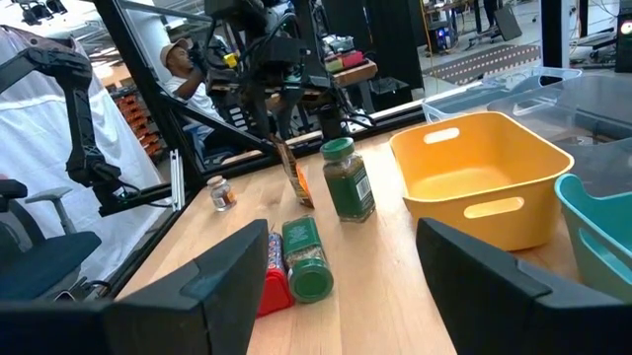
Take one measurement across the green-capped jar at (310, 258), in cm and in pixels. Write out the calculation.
Real size ≈ 3.8 cm
Edges: (288, 266), (324, 254)
Size in the image = √((324 - 288)² + (266 - 254)²) = 38 px
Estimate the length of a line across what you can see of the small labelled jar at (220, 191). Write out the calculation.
Real size ≈ 7.1 cm
Edges: (214, 176), (228, 209)
Size in the image = √((228 - 214)² + (209 - 176)²) = 36 px
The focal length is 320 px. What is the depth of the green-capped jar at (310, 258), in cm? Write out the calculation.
Distance from the camera = focal length · real size / size in the image = 320 · 3.8 / 38 = 32.0 cm
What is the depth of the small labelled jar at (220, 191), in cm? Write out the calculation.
Distance from the camera = focal length · real size / size in the image = 320 · 7.1 / 36 = 63.1 cm
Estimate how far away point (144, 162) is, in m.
3.089
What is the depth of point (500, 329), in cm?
6.7
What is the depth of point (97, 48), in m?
3.432
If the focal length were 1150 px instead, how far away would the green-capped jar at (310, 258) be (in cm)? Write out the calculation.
Distance from the camera = focal length · real size / size in the image = 1150 · 3.8 / 38 = 115.0 cm
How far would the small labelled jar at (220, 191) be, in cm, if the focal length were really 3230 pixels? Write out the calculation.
Distance from the camera = focal length · real size / size in the image = 3230 · 7.1 / 36 = 637.0 cm
